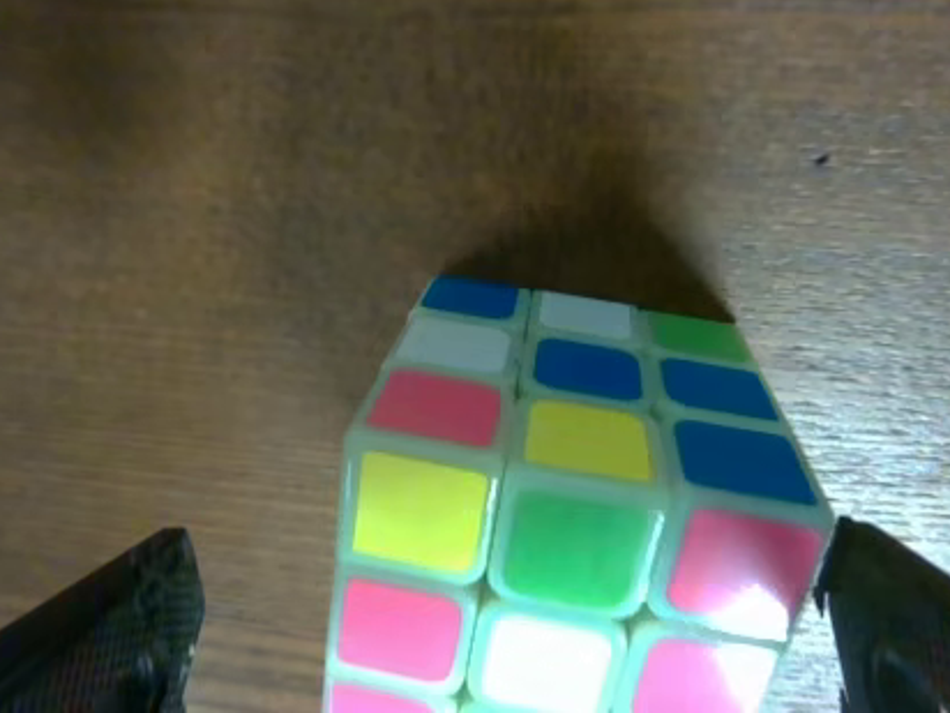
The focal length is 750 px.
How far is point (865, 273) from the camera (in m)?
0.128
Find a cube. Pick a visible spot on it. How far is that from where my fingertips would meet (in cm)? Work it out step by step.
Where the fingertips would meet: at (492, 570), depth ≈ 9.5 cm
Cube: at (589, 518), depth ≈ 8.3 cm
Ahead = object depth - fingertip depth = 8.3 - 9.5 = -1.2 cm
Right of the fingertips ≈ 1.1 cm
Down from the fingertips ≈ -1.0 cm
Distance = √(ahead² + right² + down²) = √((-1.2)² + 1.1² + (-1.0)²) = 1.9 cm
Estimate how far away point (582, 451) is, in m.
0.088
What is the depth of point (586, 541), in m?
0.084
